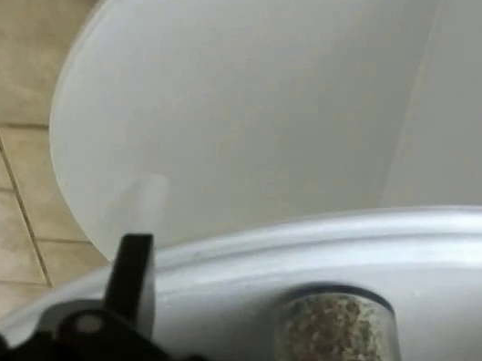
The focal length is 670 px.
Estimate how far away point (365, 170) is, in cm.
56.8
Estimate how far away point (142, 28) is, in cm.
48.3
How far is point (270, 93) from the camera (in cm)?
51.8
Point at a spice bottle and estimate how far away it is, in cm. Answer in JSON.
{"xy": [343, 355], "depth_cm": 22.4}
